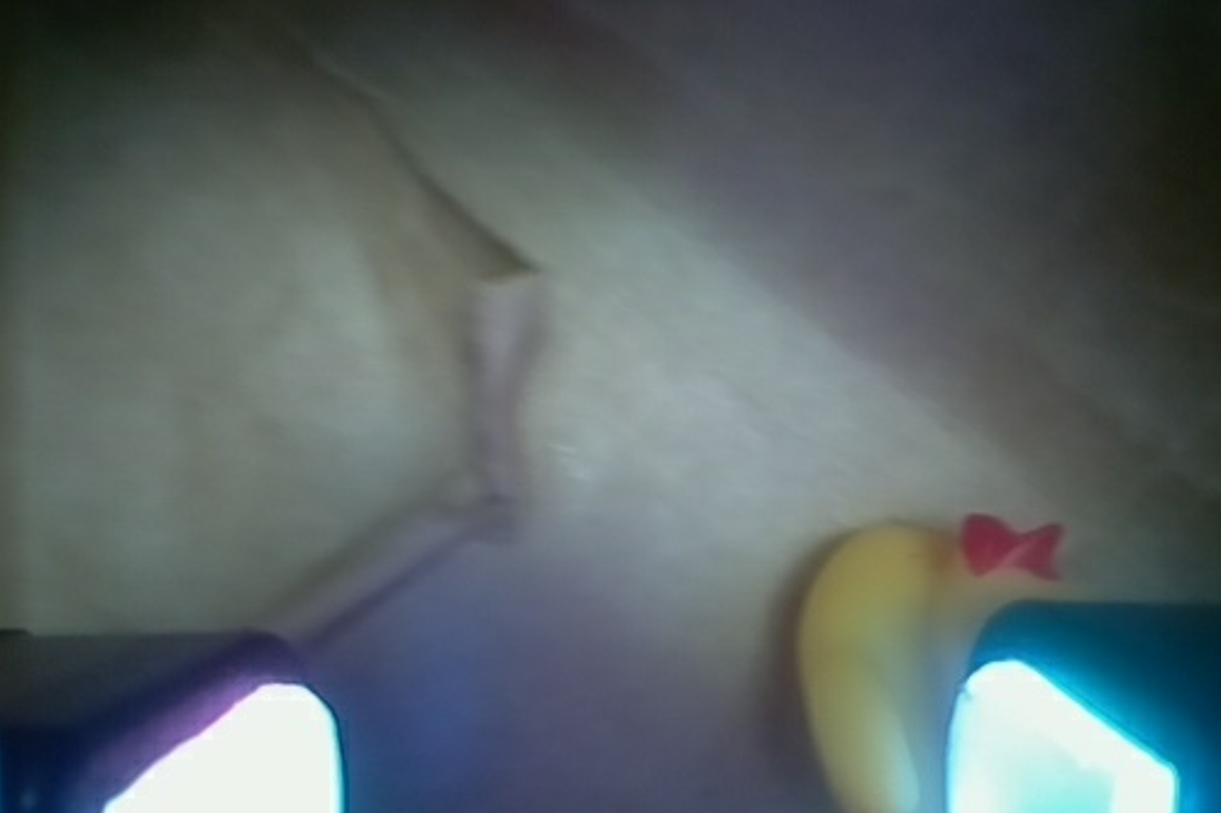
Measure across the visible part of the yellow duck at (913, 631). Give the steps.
True size ≈ 3.4 cm
Endpoints: (840, 810), (954, 535)
Size in pixels = sqrt((954 - 840)^2 + (810 - 535)^2) = 298 px
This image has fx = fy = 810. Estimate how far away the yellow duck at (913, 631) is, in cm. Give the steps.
Depth = focal length * true size / size in pixels = 810 * 3.4 / 298 = 9.2 cm
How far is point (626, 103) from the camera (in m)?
0.09
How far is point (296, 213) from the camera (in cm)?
9.2
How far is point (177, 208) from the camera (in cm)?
9.1
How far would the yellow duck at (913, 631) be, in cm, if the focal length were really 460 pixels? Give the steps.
Depth = focal length * true size / size in pixels = 460 * 3.4 / 298 = 5.2 cm
